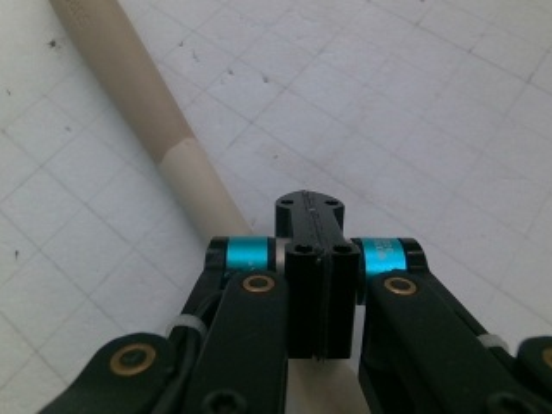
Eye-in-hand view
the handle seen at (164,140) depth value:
125 millimetres.
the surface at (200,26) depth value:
154 millimetres.
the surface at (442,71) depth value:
144 millimetres.
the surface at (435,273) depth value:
114 millimetres.
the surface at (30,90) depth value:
142 millimetres.
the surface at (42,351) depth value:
106 millimetres.
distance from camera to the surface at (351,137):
133 millimetres.
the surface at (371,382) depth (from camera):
70 millimetres.
